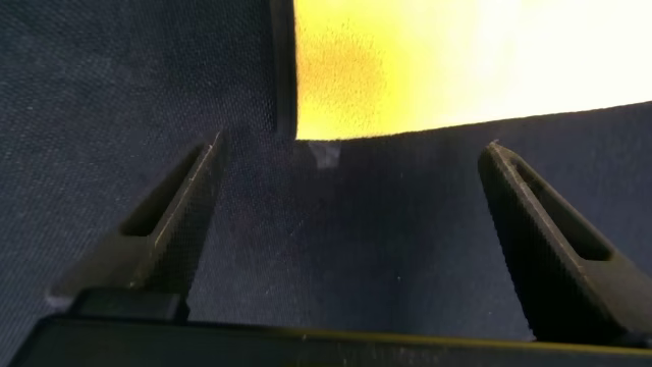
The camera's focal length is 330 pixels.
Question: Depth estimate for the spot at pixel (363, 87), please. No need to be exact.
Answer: 15 cm.

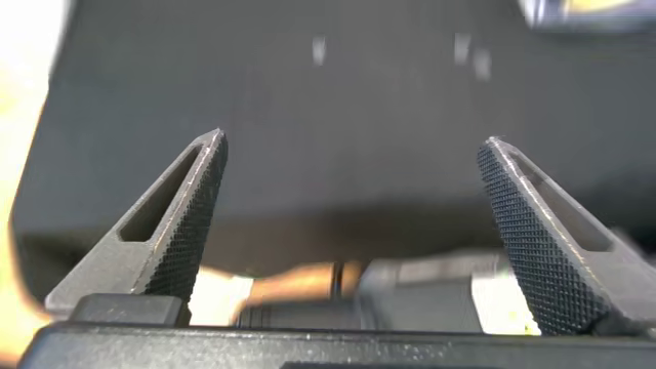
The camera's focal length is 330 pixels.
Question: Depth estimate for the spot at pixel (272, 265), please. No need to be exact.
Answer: 39 cm.

